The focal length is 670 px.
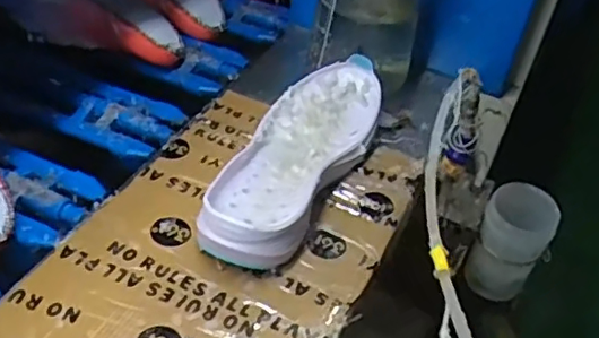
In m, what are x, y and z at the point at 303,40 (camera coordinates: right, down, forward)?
(0.005, -0.157, 0.816)

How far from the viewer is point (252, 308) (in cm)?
52.5

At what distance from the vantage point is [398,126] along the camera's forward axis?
73.3 centimetres

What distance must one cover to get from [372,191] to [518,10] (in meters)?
0.269

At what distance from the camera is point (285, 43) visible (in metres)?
0.841

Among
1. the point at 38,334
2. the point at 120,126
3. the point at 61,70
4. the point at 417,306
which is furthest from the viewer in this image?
the point at 417,306

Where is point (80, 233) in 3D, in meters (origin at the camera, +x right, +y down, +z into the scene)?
(-0.184, 0.054, 0.562)

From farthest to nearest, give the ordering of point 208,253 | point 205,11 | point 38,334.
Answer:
point 205,11 > point 208,253 > point 38,334

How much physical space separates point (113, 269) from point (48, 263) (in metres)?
0.051

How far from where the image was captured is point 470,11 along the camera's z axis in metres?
0.755

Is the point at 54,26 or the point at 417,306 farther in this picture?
the point at 417,306

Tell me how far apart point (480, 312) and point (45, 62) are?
658 mm

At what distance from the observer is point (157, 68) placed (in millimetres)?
812

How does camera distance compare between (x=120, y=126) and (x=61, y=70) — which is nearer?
(x=120, y=126)

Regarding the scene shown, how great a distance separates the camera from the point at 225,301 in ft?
1.739

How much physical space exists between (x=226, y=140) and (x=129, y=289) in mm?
204

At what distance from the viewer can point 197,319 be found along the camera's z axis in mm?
513

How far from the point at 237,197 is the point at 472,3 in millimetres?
362

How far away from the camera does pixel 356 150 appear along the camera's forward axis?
0.652 meters

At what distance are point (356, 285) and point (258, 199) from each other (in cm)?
11.2

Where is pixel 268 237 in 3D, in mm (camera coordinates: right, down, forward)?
(-25, 55, 534)

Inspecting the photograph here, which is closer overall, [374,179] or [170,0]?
[374,179]

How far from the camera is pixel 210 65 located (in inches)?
32.66
